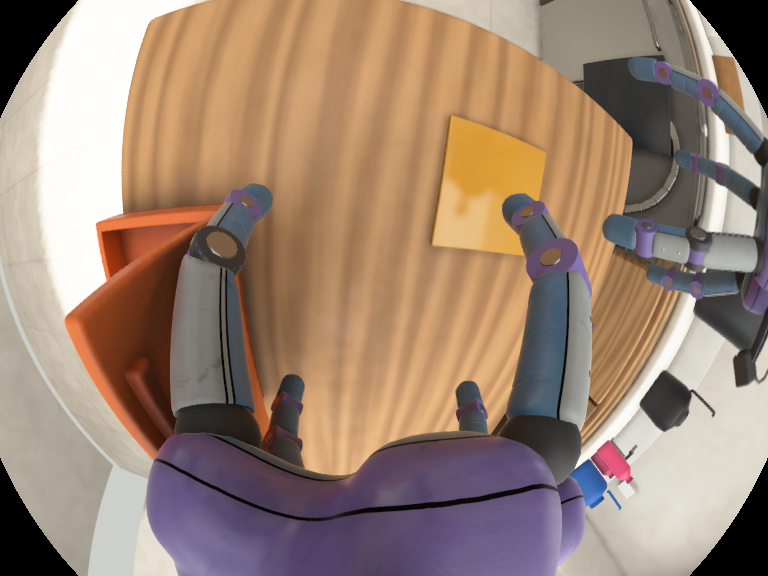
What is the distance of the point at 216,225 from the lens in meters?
0.080

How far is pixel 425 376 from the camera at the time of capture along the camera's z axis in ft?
0.995

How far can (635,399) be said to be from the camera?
0.570 m

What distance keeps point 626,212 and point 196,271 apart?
106.9 cm

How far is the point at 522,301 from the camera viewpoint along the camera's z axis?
0.288 meters

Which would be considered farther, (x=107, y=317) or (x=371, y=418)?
(x=371, y=418)

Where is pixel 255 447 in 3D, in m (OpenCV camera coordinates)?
(-0.028, 0.035, 0.043)

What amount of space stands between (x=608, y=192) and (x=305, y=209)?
40.5cm

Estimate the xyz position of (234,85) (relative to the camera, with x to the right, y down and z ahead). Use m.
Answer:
(-0.118, -0.160, 0.129)

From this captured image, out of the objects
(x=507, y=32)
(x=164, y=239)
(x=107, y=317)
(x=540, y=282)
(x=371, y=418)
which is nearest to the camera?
(x=107, y=317)

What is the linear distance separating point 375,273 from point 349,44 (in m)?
0.205

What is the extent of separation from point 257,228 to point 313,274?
0.063m

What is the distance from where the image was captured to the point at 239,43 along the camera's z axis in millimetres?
111

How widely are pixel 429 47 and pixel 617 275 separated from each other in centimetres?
97.3

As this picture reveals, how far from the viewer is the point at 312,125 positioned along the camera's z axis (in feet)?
0.530

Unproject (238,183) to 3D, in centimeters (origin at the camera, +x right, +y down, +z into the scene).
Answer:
(-11.6, -8.3, 16.7)

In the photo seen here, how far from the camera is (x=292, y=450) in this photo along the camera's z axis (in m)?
0.124

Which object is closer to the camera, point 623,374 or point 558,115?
point 558,115

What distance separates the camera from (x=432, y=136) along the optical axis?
184mm

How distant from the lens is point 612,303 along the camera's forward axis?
66.9 cm

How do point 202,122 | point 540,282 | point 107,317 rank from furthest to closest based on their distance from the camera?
point 202,122 → point 540,282 → point 107,317

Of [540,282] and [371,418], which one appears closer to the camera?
[540,282]

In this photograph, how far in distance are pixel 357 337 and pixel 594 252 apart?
1.194 feet
